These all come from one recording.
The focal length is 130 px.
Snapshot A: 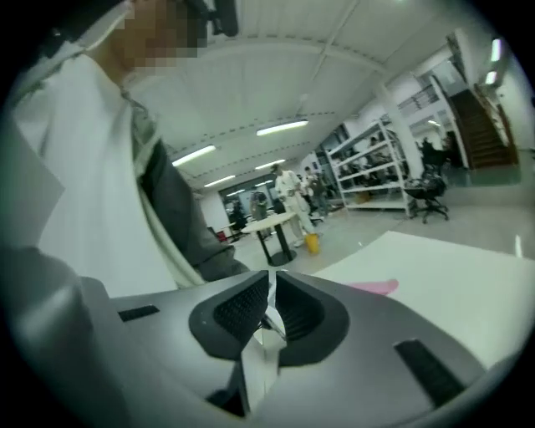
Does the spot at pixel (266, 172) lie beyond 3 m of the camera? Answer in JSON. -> {"result": true}
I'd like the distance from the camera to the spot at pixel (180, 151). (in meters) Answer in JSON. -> {"result_m": 2.31}
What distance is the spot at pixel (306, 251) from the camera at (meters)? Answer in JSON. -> {"result_m": 2.10}
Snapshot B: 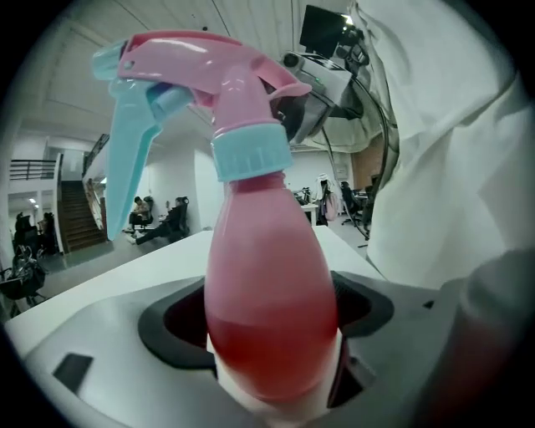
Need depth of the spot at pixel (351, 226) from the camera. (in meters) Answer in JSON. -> {"result_m": 3.32}
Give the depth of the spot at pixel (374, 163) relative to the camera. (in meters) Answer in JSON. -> {"result_m": 2.77}
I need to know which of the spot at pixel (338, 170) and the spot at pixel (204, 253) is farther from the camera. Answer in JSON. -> {"result": "spot at pixel (338, 170)"}
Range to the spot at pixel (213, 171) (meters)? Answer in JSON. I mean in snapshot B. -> {"result_m": 3.20}
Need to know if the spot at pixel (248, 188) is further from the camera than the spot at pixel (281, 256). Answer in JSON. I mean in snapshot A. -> {"result": true}
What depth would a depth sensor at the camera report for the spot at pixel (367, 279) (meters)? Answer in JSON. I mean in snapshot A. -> {"result_m": 0.28}
